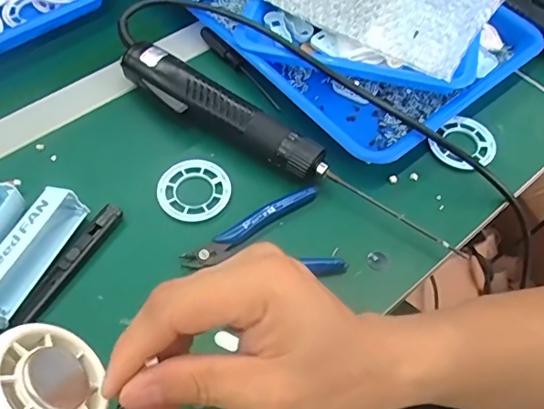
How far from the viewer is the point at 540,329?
31.1cm

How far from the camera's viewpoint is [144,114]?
0.45 m

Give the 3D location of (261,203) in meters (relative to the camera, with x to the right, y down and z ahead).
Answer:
(-0.008, -0.001, 0.405)

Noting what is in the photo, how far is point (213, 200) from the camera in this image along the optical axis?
0.41m

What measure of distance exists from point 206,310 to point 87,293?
189mm

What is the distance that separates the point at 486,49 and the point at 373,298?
0.899 feet

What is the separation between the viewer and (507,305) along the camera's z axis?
0.32 meters

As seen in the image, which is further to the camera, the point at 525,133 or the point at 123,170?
the point at 525,133

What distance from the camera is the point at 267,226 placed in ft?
1.31

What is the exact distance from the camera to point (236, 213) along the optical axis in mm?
400

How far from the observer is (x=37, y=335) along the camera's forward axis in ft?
0.75

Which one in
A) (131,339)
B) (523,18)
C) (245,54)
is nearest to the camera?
(131,339)

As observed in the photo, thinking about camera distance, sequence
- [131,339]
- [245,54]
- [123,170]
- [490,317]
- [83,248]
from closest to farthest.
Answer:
[131,339] → [490,317] → [83,248] → [123,170] → [245,54]

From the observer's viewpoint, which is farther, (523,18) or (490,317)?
(523,18)

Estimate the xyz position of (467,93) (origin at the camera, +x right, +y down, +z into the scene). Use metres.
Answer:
(0.182, -0.103, 0.471)

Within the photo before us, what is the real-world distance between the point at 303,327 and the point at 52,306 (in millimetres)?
217

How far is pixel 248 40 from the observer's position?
0.47 meters

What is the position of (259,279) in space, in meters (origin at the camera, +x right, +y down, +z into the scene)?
(-0.005, 0.032, 0.216)

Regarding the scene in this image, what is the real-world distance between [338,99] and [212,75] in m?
0.13

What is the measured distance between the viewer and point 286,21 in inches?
19.83

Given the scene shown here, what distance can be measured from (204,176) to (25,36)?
25.3 cm

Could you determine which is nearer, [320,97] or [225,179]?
[225,179]

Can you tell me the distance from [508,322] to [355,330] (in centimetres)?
12.7
